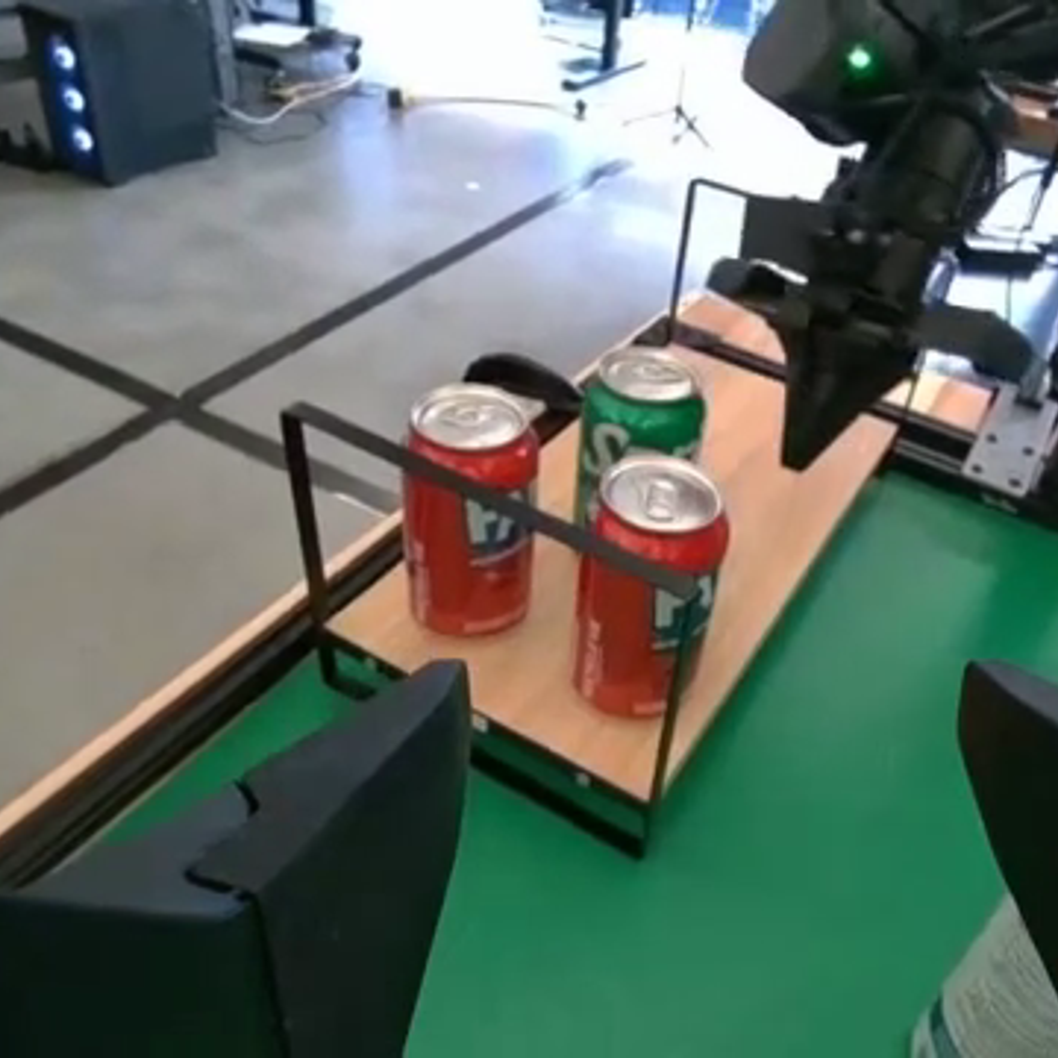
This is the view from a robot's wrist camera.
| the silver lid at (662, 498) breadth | 5.3 cm |
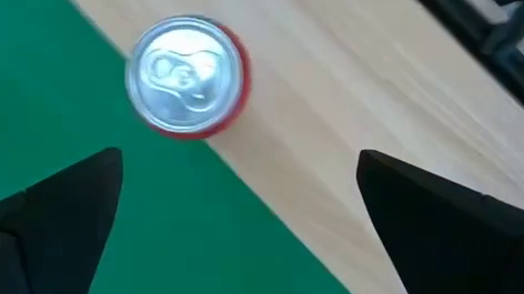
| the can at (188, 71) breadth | 4.7 cm |
